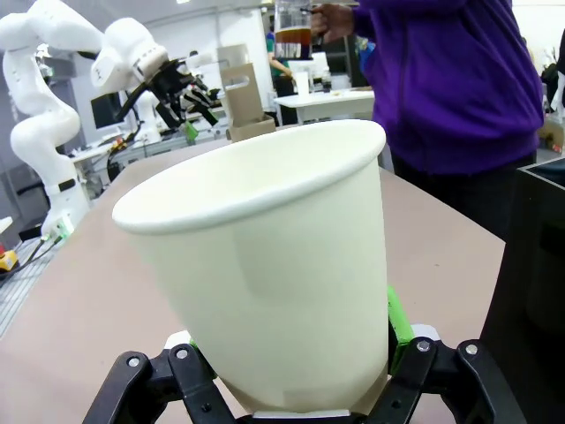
Q1. How far off is point (539, 206) from point (489, 126), in meters?
A1. 0.362

Q2. Estimate the distance from the camera to point (489, 126). (in meters)
A2. 0.390

Q3. Are the camera and point (55, 35) less than 0.2 m apart?
A3. No

Q4. What distance separates point (131, 74) from the camera, in meters?
A4. 0.628

Q5. Please compute the straight-line distance between point (556, 147) and point (214, 17). (in meters)
A5. 6.299

